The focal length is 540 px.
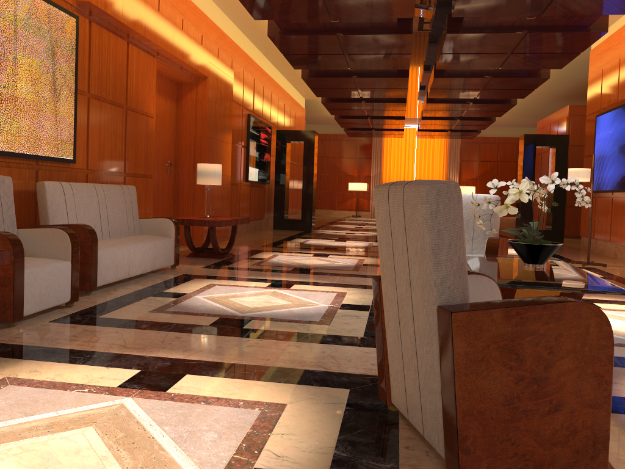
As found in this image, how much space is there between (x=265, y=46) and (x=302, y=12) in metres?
5.18

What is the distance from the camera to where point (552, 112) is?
19.5 m

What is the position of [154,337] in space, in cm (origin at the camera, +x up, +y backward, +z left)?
(-76, -330, 96)

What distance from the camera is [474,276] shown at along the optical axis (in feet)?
7.51

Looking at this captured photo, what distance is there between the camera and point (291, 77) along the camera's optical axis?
15.2 metres

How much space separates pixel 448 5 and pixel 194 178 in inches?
202

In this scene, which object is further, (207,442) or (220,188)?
(220,188)

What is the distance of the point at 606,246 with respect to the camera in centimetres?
964

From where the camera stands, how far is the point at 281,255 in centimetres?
792

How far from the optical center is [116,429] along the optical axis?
2.02 meters

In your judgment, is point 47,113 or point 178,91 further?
point 178,91

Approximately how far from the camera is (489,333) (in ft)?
5.30

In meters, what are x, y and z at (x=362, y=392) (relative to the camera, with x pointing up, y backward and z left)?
(-0.83, -2.50, -0.23)

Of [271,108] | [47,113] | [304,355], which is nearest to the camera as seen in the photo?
[304,355]

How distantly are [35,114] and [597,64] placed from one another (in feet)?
32.6

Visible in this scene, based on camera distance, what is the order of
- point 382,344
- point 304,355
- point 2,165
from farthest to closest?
point 2,165, point 304,355, point 382,344

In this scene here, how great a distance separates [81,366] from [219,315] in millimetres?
1324

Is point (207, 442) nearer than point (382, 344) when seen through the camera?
Yes

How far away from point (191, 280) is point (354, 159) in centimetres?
1984

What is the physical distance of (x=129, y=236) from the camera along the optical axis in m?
5.85

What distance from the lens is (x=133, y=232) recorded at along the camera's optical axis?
5.95 m

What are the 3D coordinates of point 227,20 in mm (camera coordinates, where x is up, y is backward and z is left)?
(3601, -10128, 1595)

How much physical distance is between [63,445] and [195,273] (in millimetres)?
4068
